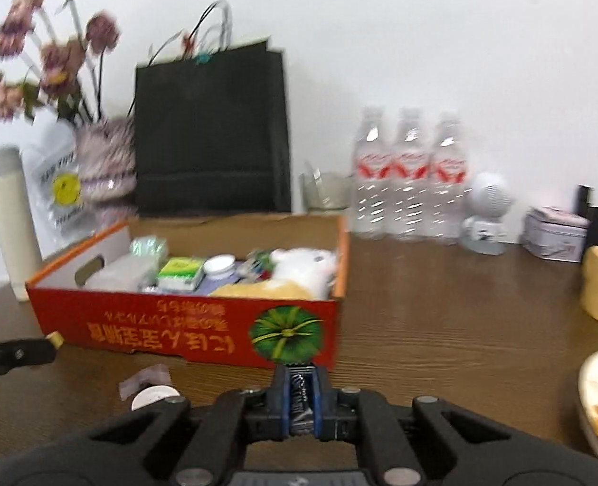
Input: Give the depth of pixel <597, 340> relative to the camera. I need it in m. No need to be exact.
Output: That's 0.29 m.
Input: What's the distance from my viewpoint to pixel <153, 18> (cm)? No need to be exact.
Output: Looks like 56 cm.
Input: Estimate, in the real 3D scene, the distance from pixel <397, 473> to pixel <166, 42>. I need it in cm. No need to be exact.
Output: Somewhere around 68 cm.
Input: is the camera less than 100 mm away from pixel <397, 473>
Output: Yes
